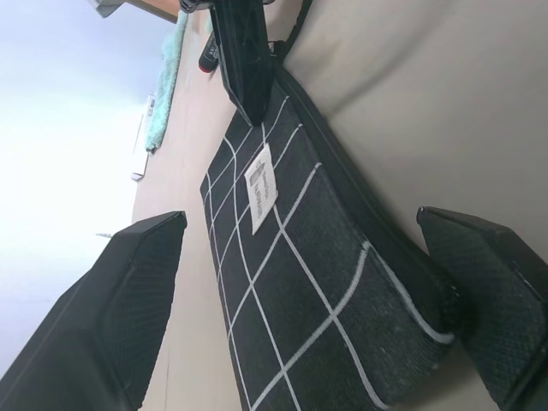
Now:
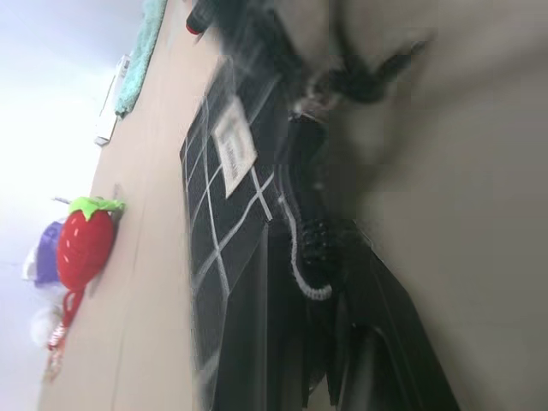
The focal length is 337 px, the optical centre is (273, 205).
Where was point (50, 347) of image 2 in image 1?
hidden
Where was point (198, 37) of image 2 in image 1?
[210, 74]
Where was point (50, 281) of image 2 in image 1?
hidden
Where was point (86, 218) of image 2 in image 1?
hidden
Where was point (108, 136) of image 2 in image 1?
[142, 172]
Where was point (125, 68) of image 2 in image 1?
[151, 106]
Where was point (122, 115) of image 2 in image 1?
[152, 151]
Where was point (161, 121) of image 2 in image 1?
[185, 155]
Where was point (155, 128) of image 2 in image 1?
[181, 163]
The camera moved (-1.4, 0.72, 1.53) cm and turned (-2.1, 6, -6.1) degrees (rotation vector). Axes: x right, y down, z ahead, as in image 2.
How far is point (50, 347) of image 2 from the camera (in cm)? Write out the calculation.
Match in image 1: hidden, so can't triangulate
Estimated depth ≈ 48.6 cm
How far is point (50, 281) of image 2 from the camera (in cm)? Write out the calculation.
Match in image 1: hidden, so can't triangulate
Estimated depth ≈ 48.1 cm
